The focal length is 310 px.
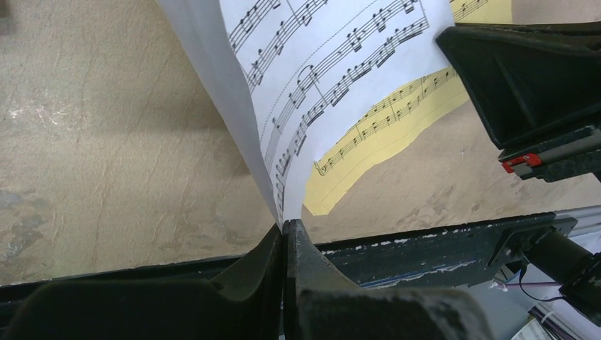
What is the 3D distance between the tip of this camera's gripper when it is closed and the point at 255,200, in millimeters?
80

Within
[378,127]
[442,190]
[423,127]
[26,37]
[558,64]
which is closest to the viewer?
[26,37]

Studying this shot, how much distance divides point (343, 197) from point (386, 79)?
0.103 meters

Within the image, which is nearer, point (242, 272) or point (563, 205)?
point (242, 272)

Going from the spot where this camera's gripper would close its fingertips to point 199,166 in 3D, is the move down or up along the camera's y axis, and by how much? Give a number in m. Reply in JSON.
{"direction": "up", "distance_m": 0.029}

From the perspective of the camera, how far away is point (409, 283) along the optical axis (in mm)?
375

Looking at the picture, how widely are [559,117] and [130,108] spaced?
0.222m

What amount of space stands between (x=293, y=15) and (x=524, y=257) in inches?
20.39

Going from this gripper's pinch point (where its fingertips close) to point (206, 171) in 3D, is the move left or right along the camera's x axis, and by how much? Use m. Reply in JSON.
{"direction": "left", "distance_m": 0.055}

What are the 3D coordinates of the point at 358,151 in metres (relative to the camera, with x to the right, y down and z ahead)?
(0.041, -0.016, 0.237)

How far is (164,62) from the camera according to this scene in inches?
6.02

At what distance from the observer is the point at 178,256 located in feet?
0.725

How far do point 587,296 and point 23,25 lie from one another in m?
0.587

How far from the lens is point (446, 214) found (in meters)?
0.344

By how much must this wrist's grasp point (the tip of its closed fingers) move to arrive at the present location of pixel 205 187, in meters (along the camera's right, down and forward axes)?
(-0.058, -0.015, 0.052)

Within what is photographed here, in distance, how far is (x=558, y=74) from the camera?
15.2cm

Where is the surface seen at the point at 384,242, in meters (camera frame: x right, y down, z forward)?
(0.083, 0.073, 0.318)

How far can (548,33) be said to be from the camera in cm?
15.8

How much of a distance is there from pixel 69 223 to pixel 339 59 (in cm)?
18.7

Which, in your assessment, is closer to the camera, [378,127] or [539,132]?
[539,132]

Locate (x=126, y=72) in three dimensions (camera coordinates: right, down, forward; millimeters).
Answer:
(-88, -49, 148)

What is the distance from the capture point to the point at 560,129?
0.153 metres

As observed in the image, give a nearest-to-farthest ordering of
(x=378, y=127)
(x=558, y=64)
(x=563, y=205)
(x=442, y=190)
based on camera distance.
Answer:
(x=558, y=64)
(x=378, y=127)
(x=442, y=190)
(x=563, y=205)

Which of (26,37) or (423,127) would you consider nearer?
(26,37)

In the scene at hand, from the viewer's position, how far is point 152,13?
0.461 feet

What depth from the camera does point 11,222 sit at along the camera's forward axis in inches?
6.41

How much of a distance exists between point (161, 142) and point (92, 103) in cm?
3.8
